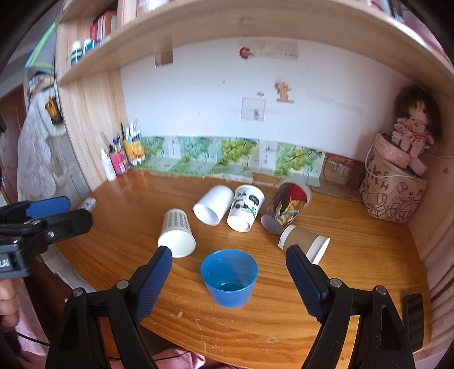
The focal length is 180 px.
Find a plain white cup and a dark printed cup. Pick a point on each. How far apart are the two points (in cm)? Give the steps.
Plain white cup: at (214, 205), depth ≈ 36.9 cm
Dark printed cup: at (285, 209), depth ≈ 34.0 cm
Offset across the image ≈ 14.4 cm
Depth offset = 36.9 - 34.0 = 2.9 cm
Total distance = sqrt(offset across the image^2 + depth offset^2) = sqrt(14.4^2 + 2.9^2) = 14.7 cm
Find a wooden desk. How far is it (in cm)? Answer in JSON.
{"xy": [284, 326], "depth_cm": 21.5}
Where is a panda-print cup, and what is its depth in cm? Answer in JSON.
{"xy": [246, 208], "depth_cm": 35.4}
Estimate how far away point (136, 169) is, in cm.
63.3
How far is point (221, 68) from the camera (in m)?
0.408
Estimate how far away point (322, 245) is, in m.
0.254
